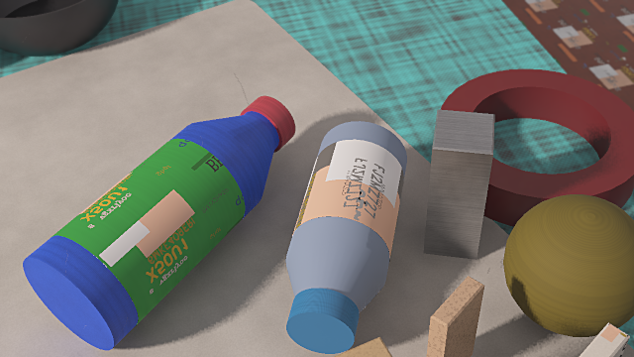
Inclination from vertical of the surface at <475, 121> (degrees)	90
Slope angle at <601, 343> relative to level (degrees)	1
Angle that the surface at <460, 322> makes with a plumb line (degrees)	0
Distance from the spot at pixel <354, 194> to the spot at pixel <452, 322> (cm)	8.4
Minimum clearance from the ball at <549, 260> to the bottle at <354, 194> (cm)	5.2
